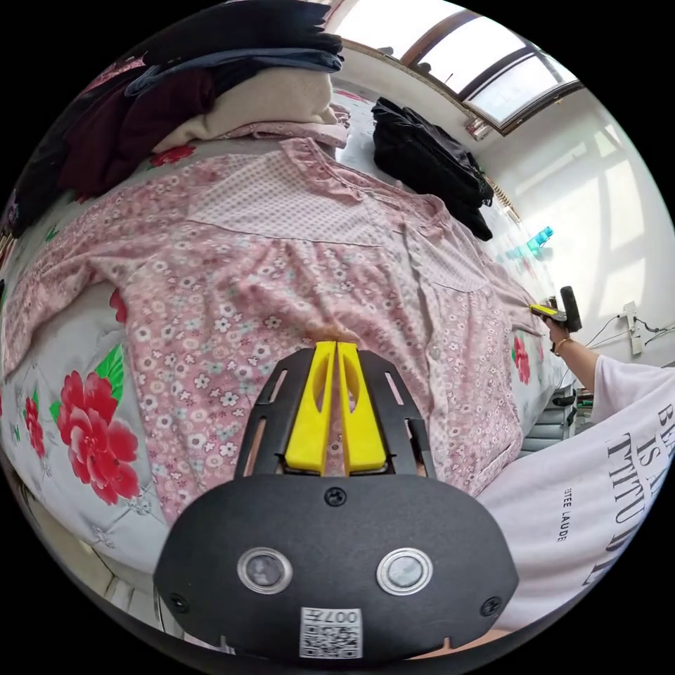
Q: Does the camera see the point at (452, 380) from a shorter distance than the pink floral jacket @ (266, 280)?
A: nope
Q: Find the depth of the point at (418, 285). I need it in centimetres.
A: About 28.5 cm from the camera.
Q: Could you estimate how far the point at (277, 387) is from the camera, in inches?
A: I'd estimate 3.4 in.
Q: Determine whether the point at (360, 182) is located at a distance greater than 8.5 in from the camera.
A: yep
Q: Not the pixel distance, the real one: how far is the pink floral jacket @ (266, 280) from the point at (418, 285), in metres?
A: I get 0.219 m.
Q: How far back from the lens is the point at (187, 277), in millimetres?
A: The point at (187, 277) sits about 166 mm away.
